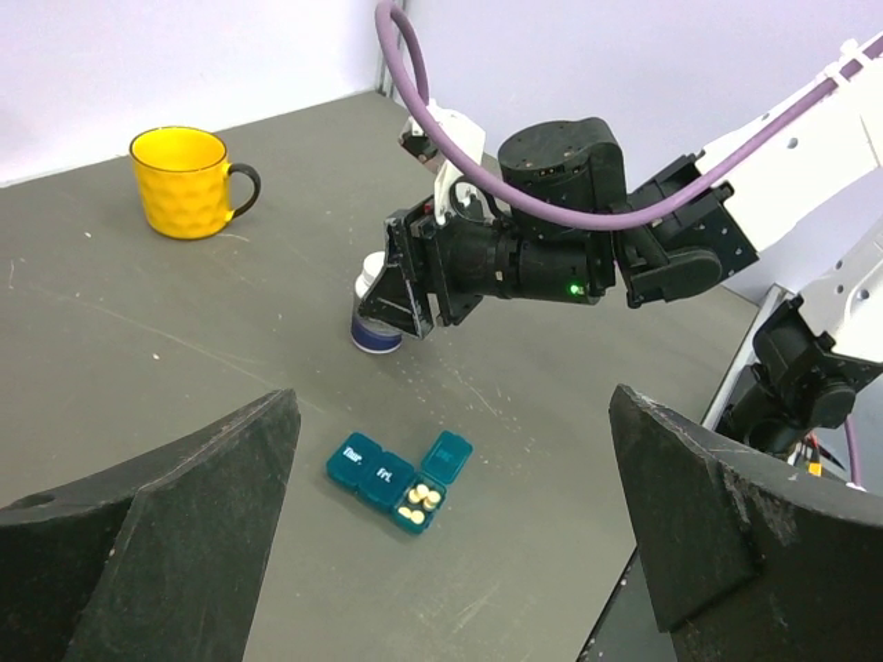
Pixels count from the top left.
<question>How far do I need to slide sideways to line up with the lid near [449, 454]?</question>
<answer>2 mm to the left</answer>
<question>How far is the bottle from me, looking through this camera?</question>
<answer>around 497 mm</answer>
<question>how far forward must the claw go to be level with the lid near [449, 454]</question>
<answer>around 118 mm</answer>
<question>lateral offset of the bottle from the gripper fingers?</question>
<answer>73 mm to the left</answer>
